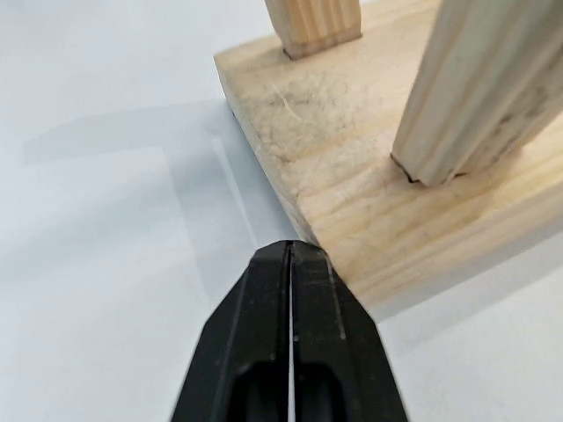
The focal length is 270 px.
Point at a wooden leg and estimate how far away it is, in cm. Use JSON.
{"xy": [310, 26], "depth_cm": 12.4}
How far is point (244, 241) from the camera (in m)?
0.132
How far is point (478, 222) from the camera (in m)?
0.086
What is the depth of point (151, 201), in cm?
14.7
